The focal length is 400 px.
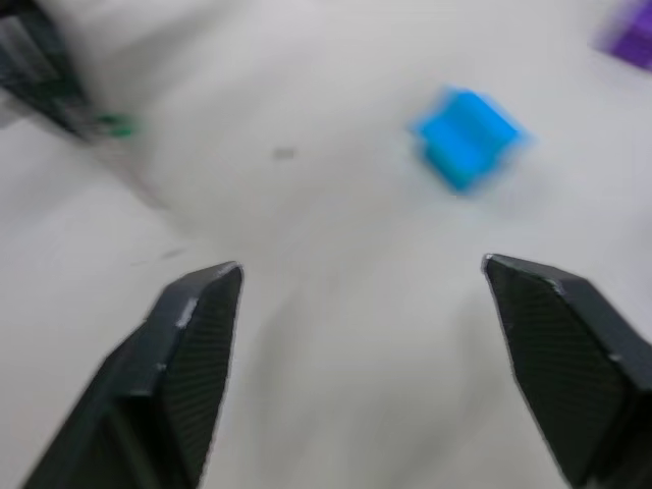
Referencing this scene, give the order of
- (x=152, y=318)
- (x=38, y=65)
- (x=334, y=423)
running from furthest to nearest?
(x=38, y=65) > (x=334, y=423) > (x=152, y=318)

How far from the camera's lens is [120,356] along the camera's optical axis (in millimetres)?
62

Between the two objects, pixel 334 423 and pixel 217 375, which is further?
pixel 334 423

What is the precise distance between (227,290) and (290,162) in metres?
0.089

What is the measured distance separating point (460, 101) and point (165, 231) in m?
0.121

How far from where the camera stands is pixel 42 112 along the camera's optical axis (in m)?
0.137

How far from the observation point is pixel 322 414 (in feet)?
0.339

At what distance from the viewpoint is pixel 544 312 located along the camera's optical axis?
75 mm

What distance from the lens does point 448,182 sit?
0.160 m

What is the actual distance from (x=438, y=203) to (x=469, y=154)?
21 mm

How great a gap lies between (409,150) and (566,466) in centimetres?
12.6

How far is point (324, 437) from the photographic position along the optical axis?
100mm

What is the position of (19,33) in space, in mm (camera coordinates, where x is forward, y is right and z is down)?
(135, -104, -71)

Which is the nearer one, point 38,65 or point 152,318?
point 152,318

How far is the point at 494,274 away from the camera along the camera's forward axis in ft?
0.315

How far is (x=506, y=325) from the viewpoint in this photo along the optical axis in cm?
9.0

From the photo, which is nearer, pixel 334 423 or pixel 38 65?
pixel 334 423

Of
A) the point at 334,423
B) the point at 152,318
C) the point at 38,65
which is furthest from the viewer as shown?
the point at 38,65

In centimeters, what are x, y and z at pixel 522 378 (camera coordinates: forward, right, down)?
(8.3, 4.1, 2.9)

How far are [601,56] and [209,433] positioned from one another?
231 millimetres

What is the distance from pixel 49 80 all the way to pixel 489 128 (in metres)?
0.154

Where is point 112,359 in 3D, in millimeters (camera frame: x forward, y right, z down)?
(62, -34, 18)

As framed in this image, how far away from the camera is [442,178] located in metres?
0.161
